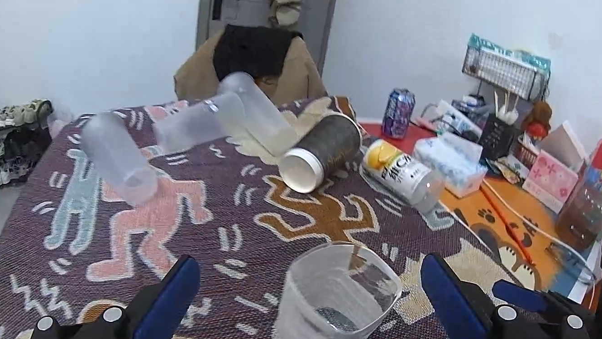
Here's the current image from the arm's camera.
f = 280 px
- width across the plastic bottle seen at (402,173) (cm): 6.3
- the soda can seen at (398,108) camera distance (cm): 60.8
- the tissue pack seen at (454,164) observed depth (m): 0.471
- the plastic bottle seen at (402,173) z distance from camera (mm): 399
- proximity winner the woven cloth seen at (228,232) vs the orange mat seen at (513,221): woven cloth
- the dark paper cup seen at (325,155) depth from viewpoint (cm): 38.7
